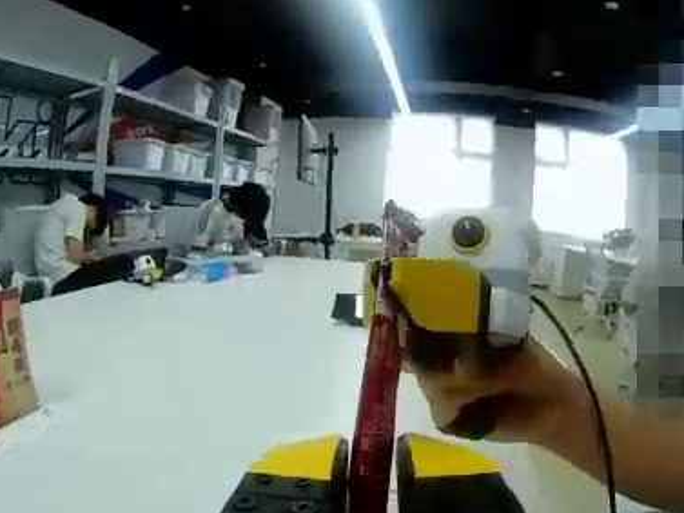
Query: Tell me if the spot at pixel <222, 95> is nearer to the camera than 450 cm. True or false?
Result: true
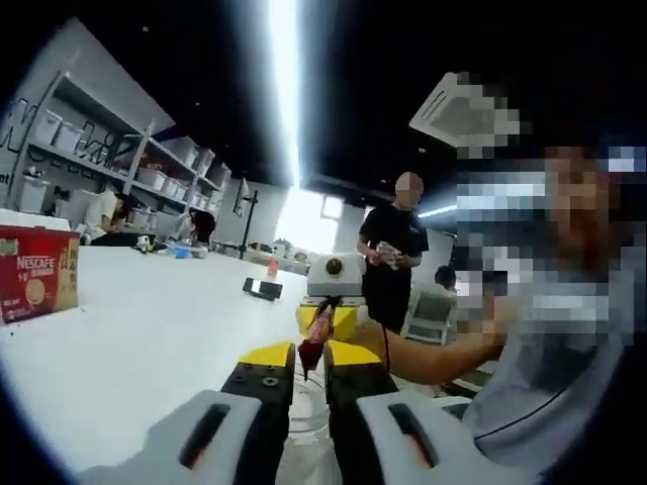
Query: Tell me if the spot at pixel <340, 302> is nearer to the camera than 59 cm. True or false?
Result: true
